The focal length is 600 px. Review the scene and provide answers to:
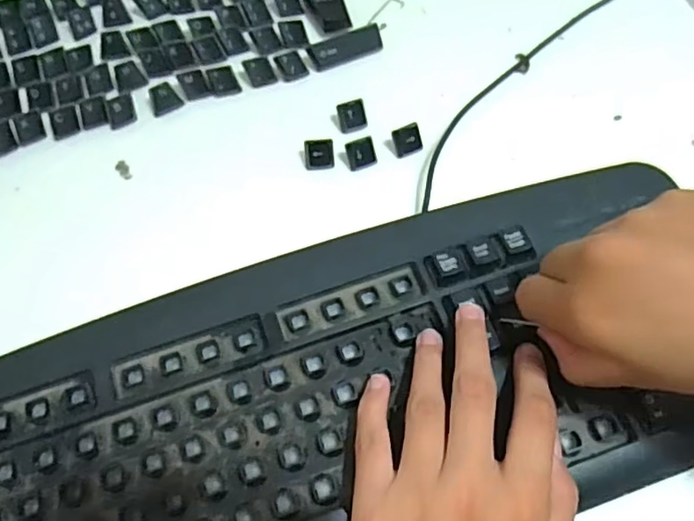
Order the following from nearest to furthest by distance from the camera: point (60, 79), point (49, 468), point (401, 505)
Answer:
1. point (401, 505)
2. point (49, 468)
3. point (60, 79)

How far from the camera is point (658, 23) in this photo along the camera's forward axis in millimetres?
422

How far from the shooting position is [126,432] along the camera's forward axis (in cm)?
28.3

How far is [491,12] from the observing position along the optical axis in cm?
42.7

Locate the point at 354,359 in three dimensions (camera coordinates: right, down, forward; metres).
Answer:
(0.004, 0.050, 0.299)

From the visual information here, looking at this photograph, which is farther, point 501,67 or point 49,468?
point 501,67

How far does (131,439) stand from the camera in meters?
0.28

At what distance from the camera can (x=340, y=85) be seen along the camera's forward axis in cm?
39.9

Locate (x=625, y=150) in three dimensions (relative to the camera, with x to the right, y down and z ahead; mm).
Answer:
(171, -67, 372)

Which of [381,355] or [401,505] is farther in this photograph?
[381,355]

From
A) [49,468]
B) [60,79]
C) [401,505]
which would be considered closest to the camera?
[401,505]

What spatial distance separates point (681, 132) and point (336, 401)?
274 mm

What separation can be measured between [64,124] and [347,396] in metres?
0.25

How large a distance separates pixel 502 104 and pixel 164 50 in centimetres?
22.3

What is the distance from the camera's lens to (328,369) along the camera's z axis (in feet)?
0.97

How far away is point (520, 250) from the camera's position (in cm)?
31.2

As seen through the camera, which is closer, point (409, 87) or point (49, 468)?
point (49, 468)

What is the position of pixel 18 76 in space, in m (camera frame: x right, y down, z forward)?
(-0.214, -0.120, 0.394)

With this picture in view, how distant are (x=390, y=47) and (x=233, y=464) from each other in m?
0.29

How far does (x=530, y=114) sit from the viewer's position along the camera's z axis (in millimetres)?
388

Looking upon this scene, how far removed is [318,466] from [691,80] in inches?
13.45

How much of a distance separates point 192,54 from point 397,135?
5.95 inches

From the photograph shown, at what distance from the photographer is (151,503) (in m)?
0.27
